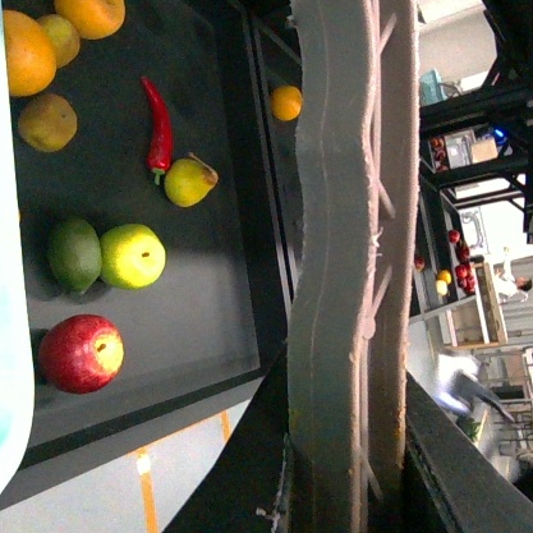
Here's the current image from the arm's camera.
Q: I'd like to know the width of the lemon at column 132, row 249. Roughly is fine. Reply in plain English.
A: Just about 8 cm.
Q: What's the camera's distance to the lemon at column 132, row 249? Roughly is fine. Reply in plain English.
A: Approximately 59 cm.
